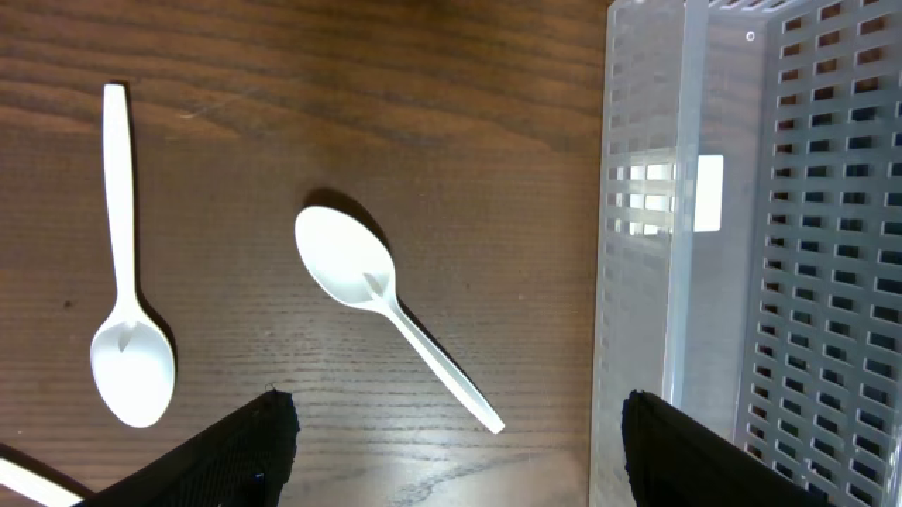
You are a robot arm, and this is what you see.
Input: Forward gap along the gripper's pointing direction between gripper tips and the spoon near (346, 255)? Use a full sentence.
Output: The forward offset of the spoon near (346, 255) from the gripper's fingertips along the gripper's pointing direction is 140 mm.
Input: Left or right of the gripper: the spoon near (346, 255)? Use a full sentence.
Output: With respect to the fingers, the spoon near (346, 255) is located on the left.
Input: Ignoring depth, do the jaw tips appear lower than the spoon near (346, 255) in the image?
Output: Yes.
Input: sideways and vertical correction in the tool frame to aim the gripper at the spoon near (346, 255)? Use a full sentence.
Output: The alignment correction needed for the spoon near (346, 255) in the tool frame is 55 mm left and 32 mm down.
